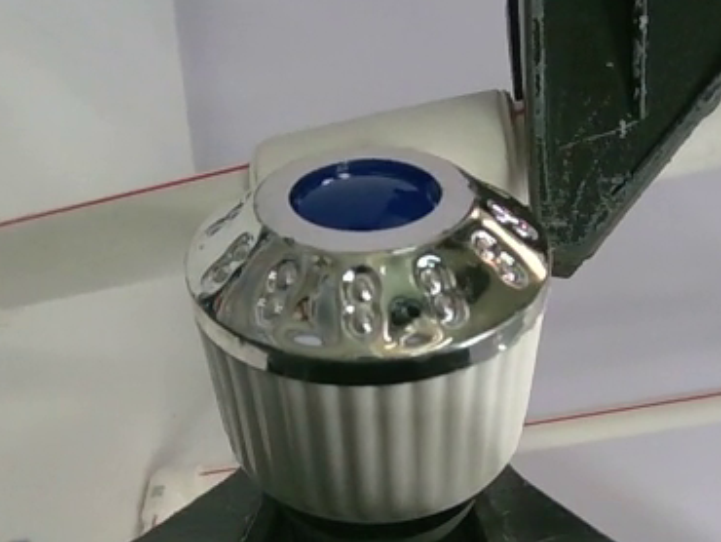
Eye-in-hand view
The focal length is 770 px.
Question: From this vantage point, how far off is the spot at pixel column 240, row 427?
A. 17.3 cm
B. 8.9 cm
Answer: B

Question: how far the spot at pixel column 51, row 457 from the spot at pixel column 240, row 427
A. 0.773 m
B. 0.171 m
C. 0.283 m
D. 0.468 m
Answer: D

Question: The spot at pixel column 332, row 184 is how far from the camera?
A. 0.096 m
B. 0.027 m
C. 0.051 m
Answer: A

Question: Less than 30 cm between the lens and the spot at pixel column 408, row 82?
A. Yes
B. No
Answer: B

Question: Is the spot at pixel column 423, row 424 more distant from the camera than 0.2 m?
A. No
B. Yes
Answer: A

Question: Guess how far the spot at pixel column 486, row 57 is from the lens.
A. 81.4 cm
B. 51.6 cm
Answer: A

